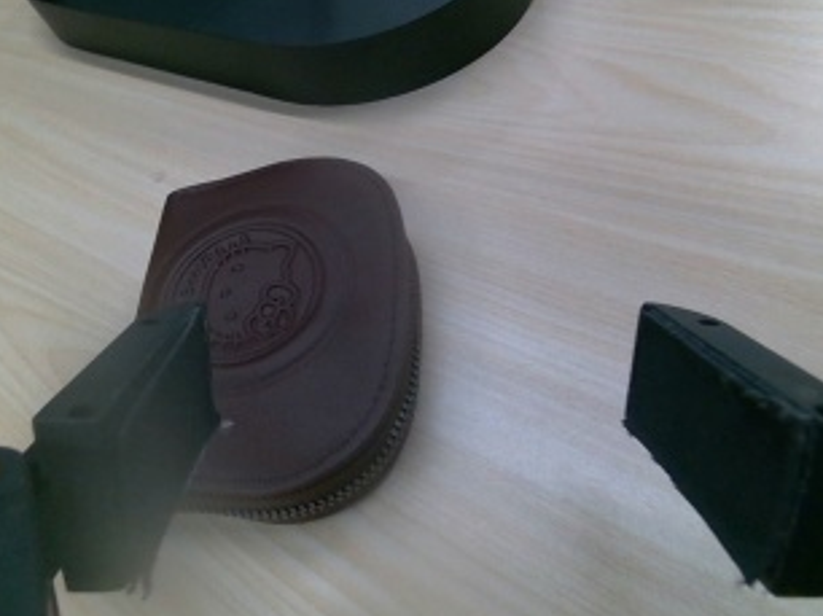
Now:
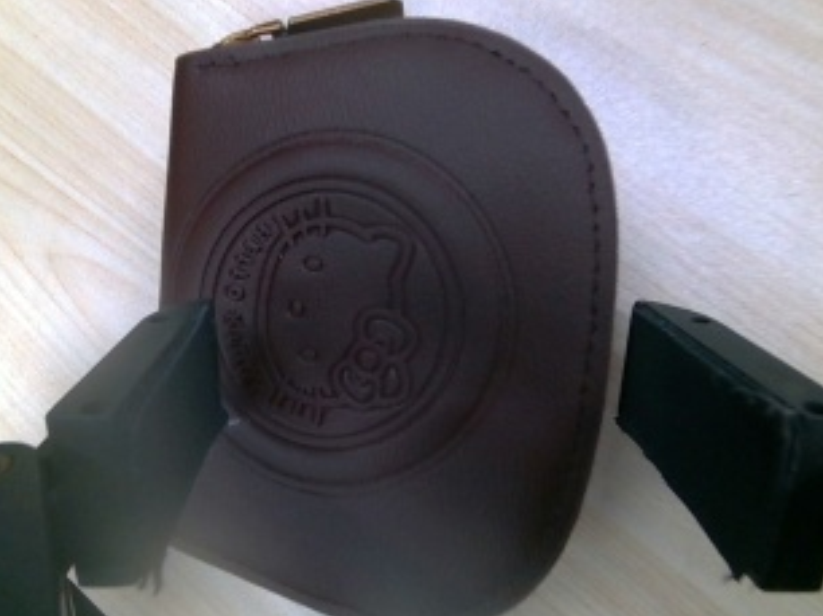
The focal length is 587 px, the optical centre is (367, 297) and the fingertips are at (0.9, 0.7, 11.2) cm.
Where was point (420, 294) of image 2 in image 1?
[299, 271]
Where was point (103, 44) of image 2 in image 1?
[120, 226]
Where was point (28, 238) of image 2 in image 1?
[36, 344]
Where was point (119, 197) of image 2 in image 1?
[112, 306]
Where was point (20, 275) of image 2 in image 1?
[21, 370]
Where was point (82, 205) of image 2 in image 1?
[82, 316]
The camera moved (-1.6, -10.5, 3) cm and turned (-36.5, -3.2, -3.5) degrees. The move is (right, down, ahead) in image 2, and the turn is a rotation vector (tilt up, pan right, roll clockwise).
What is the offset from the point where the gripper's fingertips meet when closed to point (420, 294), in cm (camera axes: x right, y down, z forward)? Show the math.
Match in image 1: (299, 271)
Lens distortion: small
With the camera's turn undone = (299, 271) rotated by (36.5, 3.2, 3.5) degrees = (335, -182)
Shift in y = -182 - 294 = -476 px
Pixels from centre = -182 - 297 = -479 px
Depth = (focal length · move down - pixels from centre · move ahead) / shift = (587 · (-10.5) - (-479) · 3) / (-476) = (-6163.5 - (-1437)) / (-476) = -4726.5 / (-476) = 9.9 cm
Right of the camera = (x - centre x) · depth / focal length = (420 - 367) · 9.9 / 587 = 0.9 cm
Down from the camera = (y - centre y) · depth / focal length = (294 - 297) · 9.9 / 587 = -0.1 cm
Offset = (right, down, depth) - fingertips = (0.9, -0.1, 9.9) - (0.9, 0.7, 11.2) = (0.0, -0.8, -1.3) cm
Would closing now pinch that exact spot? maybe
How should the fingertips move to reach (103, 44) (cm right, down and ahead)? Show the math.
Match in image 1: (120, 226)
Lens distortion: small
With the camera's turn undone = (120, 226) rotated by (36.5, 3.2, 3.5) degrees = (96, -271)
Shift in y = -271 - 44 = -315 px
Pixels from centre = -271 - 297 = -568 px
Depth = (focal length · move down - pixels from centre · move ahead) / shift = (587 · (-10.5) - (-568) · 3) / (-315) = (-6163.5 - (-1704)) / (-315) = -4459.5 / (-315) = 14.2 cm
Right of the camera = (x - centre x) · depth / focal length = (103 - 367) · 14.2 / 587 = -6.4 cm
Down from the camera = (y - centre y) · depth / focal length = (44 - 297) · 14.2 / 587 = -6.1 cm
Offset = (right, down, depth) - fingertips = (-6.4, -6.1, 14.2) - (0.9, 0.7, 11.2) = (-7.3, -6.8, 3.0) cm
Would closing now pinch that exact spot? no
